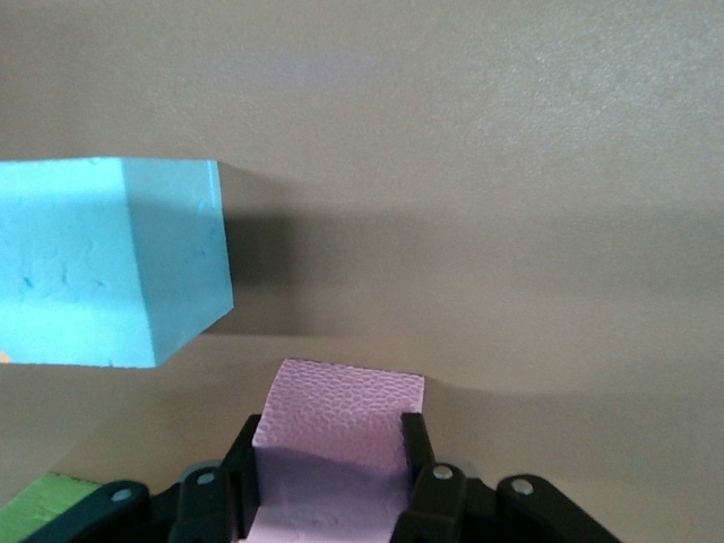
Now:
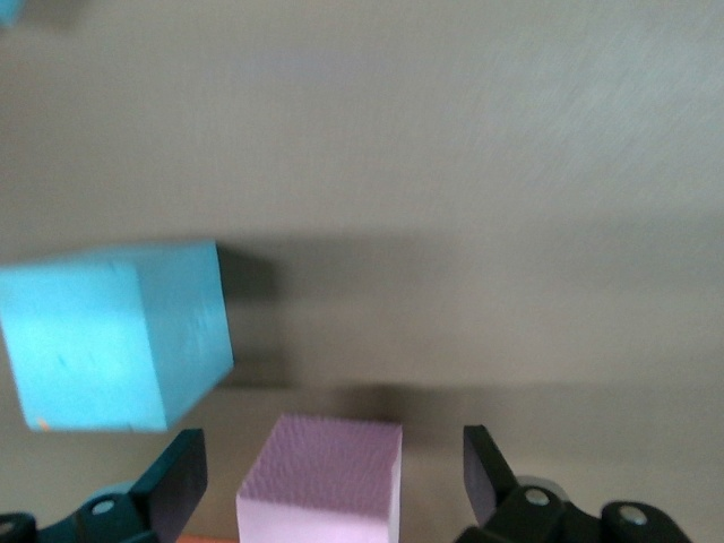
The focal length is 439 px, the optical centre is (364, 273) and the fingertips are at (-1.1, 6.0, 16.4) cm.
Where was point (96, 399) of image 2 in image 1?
[69, 329]
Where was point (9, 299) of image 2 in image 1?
out of view
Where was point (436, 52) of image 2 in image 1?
out of view
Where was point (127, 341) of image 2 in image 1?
[109, 255]
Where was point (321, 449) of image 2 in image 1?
[336, 395]
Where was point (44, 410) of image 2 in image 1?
[6, 341]
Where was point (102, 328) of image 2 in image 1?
[78, 237]
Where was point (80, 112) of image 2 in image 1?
out of view
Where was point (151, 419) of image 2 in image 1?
[136, 356]
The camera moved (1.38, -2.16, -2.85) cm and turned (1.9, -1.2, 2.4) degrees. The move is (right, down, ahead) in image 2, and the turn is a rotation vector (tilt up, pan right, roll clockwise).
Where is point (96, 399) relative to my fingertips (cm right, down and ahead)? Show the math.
Match in image 1: (69, 329)
Lens distortion: small
Without the rotation = (69, 329) rotated by (-1.9, 1.2, -2.4) degrees = (84, 355)
Disparity in y = 355 − 399 = -44 px
Pixels from centre = 355 − 273 = 82 px
Depth = (focal length × move down − pixels from centre × move ahead) / disparity = (439 × (-2.16) − 82 × (-2.85)) / (-44) = (-948.24 − (-233.7)) / (-44) = -714.54 / (-44) = 16.2 cm
Right of the camera = (x − centre x) × depth / focal length = (96 − 364) × 16.2 / 439 = -9.9 cm
Down from the camera = (y − centre y) × depth / focal length = (399 − 273) × 16.2 / 439 = 4.6 cm
Offset = (right, down, depth) − fingertips = (-9.9, 4.6, 16.2) − (-1.1, 6.0, 16.4) = (-8.8, -1.4, -0.2) cm
Would the fingertips close on that exact spot? no
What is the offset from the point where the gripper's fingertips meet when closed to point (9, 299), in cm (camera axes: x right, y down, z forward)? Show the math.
Match in image 1: out of view, so can't triangulate
Estimated depth ≈ 15.5 cm
Right of the camera ≈ -12.7 cm
Down from the camera ≈ 0.9 cm
Offset = (right, down, depth) − fingertips = (-12.7, 0.9, 15.5) − (-1.1, 6.0, 16.4) = (-11.6, -5.1, -0.9) cm
Would the fingertips close on that exact spot? no
